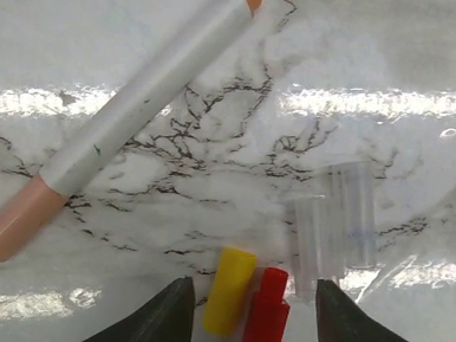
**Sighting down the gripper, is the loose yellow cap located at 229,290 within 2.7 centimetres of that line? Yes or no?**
Yes.

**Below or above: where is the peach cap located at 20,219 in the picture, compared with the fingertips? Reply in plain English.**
In the picture, the peach cap located at 20,219 is above the fingertips.

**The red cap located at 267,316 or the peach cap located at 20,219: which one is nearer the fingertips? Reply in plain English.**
Looking at the red cap located at 267,316 and the peach cap located at 20,219, the one closer to the robot's fingers is the red cap.

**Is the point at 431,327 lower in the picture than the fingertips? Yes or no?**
Yes.

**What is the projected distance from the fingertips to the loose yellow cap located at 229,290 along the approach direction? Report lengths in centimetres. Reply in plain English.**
Ignoring sideways offset, the loose yellow cap located at 229,290 is ahead of the fingertips along the gripper's axis by 0.9 centimetres.

